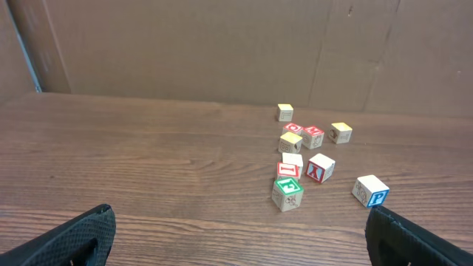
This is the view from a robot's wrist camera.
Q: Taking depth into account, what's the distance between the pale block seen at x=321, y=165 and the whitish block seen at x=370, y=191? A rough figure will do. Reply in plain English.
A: About 74 millimeters.
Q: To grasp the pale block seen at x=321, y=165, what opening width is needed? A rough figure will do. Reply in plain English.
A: Looks like 40 millimeters.
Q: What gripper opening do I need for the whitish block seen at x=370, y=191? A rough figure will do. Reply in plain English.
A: The whitish block seen at x=370, y=191: about 46 millimeters.
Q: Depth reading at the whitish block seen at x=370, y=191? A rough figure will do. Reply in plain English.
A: It's 319 millimeters away.
